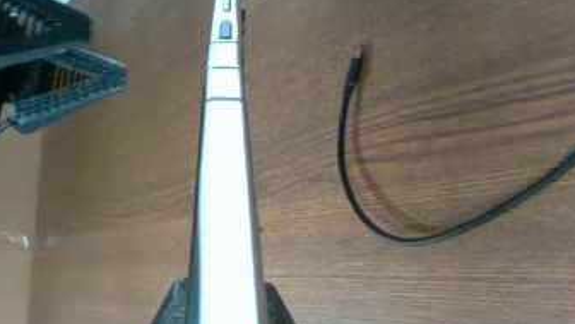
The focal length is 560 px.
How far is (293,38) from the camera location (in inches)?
17.54

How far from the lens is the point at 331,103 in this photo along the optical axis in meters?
0.405

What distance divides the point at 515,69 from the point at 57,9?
0.792ft

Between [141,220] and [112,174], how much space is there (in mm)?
112

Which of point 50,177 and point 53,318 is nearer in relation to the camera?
point 53,318

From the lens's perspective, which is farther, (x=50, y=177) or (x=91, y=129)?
(x=50, y=177)

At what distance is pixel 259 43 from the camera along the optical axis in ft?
1.578

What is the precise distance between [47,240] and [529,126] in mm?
802

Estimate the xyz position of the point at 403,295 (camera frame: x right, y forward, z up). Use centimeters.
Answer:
(6.7, 34.4, -7.7)

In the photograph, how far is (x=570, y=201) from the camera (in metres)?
0.274

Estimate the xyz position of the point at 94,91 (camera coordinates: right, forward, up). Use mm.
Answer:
(-121, 337, 44)

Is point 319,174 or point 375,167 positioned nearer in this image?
point 375,167

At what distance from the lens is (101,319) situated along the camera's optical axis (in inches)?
26.88

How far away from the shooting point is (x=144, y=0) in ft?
2.260

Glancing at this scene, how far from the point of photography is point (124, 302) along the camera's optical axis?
0.636m

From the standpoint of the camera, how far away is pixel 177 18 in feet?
2.000

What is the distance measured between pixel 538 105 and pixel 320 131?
0.519ft
